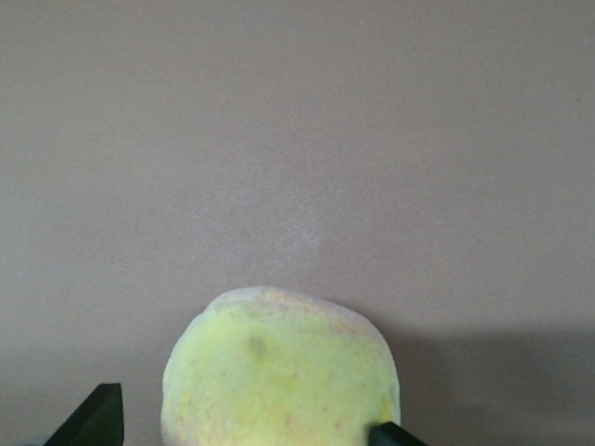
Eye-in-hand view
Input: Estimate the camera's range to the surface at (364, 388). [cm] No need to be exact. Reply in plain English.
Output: About 13 cm from the camera.
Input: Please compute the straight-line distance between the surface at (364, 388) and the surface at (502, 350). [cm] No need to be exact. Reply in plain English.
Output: Approximately 8 cm.
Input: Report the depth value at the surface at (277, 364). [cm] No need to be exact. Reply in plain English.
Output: The depth is 12 cm.
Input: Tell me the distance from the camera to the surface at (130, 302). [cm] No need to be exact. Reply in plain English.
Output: About 21 cm.
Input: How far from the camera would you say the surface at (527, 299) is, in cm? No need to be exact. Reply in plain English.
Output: It's about 18 cm away.
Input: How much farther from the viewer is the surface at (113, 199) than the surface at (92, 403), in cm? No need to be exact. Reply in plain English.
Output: Roughly 9 cm farther from the camera.
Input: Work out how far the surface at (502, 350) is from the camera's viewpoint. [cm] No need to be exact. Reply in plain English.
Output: I'd say 18 cm.
